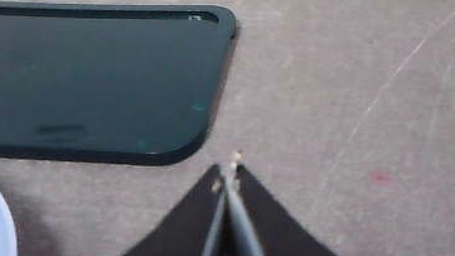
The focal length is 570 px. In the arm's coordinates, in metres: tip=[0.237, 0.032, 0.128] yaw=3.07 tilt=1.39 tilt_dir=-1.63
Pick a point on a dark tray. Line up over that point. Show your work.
Dark tray: pixel (40, 78)
Going straight down, the gripper lands: below the image
Offset right in the image ≈ -0.126 m
Offset up in the image ≈ 0.220 m
Image right, in the arm's axes = (cos(yaw), sin(yaw)) = (cos(3.07), sin(3.07)) = (-0.997, 0.072)
Image up, in the arm's axes = (-sin(yaw), cos(yaw)) = (-0.072, -0.997)
Move = offset right × image right + offset up × image up = -0.126 × (-0.997, 0.072) + 0.220 × (-0.072, -0.997) = (0.110, -0.228) m
Goal = tip + move = (0.237, 0.032) + (0.110, -0.228) = (0.347, -0.196) m
Distance to move = √(0.110² + (-0.228)²) = 0.253 m
Lined up before the move (within 0.02 m)? 0.253 ≥ 0.02, so no
